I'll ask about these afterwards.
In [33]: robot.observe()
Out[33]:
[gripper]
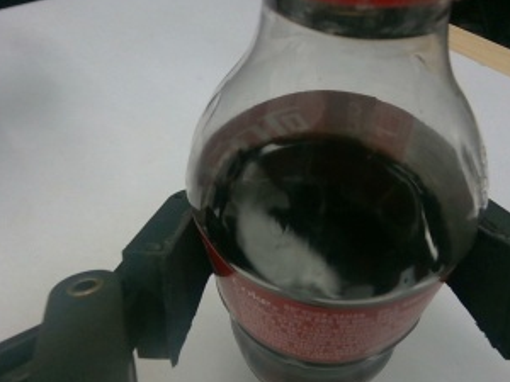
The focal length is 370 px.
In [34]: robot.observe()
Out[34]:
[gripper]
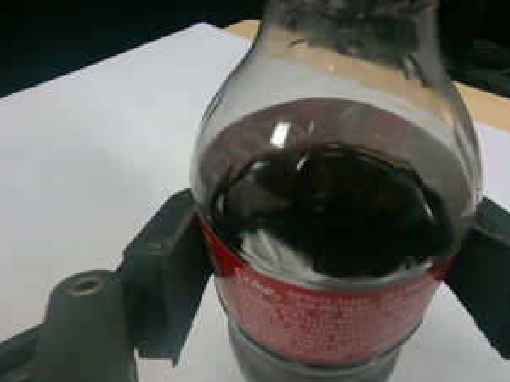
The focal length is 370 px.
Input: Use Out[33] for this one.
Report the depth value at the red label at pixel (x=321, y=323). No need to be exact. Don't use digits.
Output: Three inches
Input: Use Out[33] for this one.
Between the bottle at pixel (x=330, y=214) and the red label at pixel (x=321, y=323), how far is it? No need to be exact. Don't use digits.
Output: One inch
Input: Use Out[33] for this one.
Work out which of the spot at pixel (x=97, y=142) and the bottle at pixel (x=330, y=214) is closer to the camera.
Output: The bottle at pixel (x=330, y=214)
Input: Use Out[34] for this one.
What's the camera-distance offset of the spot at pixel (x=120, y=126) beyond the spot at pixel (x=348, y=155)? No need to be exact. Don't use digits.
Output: Twelve inches
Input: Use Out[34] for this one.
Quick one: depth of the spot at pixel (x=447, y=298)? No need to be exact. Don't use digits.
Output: Eight inches
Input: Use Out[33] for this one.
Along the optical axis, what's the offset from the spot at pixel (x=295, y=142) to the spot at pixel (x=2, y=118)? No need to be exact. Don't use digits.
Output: Ten inches
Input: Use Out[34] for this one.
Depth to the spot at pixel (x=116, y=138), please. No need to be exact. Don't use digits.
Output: Fourteen inches
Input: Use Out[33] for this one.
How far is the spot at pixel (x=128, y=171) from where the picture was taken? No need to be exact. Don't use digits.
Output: Ten inches
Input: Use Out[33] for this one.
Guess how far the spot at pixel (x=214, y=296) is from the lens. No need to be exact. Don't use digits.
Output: Eight inches
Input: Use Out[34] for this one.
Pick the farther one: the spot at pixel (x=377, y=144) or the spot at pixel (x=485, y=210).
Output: The spot at pixel (x=485, y=210)
